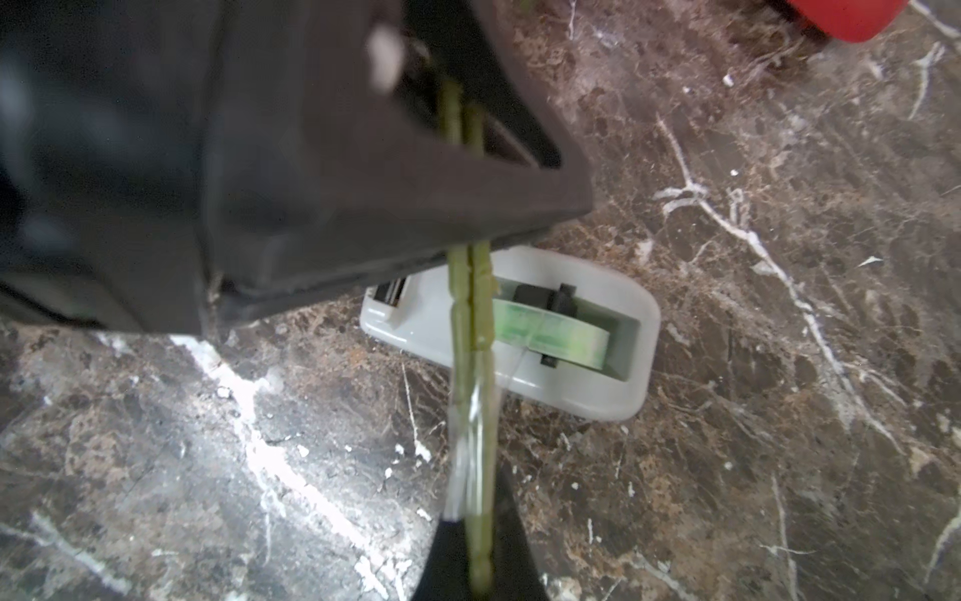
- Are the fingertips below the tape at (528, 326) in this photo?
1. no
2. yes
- 2.
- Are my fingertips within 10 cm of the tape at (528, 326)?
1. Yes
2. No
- 1.
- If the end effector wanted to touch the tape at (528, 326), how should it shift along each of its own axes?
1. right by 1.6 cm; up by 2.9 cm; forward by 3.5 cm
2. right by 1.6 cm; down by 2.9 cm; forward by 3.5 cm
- 1.
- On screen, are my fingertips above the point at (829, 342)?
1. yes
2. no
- 2.
